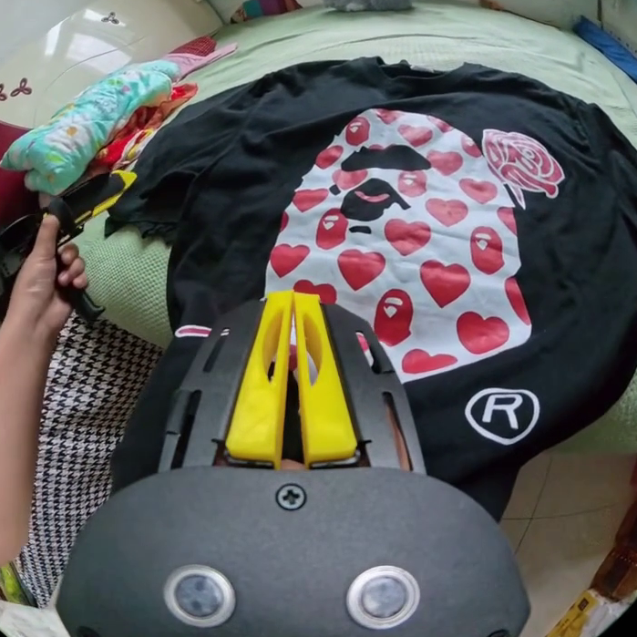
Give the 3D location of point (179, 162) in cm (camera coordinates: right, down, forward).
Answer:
(-20.2, -23.0, 30.0)

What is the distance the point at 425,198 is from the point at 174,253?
27.5 centimetres

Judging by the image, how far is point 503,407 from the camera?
141mm

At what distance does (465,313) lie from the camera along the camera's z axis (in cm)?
16.9

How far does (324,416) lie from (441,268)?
6.20 inches

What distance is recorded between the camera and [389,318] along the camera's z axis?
7.39 inches

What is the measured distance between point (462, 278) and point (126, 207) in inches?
18.42

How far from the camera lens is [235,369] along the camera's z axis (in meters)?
0.079

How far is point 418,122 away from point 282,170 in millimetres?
169

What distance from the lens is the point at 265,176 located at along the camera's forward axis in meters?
0.264

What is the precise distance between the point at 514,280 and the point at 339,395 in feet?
0.573

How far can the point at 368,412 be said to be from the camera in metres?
0.071

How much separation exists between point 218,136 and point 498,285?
0.382 metres

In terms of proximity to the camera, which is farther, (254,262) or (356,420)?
(254,262)

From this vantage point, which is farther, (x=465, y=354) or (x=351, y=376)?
(x=465, y=354)

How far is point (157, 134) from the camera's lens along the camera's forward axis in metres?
0.360

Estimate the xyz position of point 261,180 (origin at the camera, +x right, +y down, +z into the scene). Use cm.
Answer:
(-6.3, -15.8, 26.4)

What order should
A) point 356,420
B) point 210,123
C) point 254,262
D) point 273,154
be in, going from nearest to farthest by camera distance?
point 356,420, point 254,262, point 273,154, point 210,123

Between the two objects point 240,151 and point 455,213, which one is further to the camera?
point 240,151

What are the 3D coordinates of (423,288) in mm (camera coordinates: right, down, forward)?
(78, -22, 182)

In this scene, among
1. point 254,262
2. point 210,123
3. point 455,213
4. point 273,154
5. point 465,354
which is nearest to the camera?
point 465,354

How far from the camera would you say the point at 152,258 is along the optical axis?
0.287m

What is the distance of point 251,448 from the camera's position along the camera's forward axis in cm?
6.1
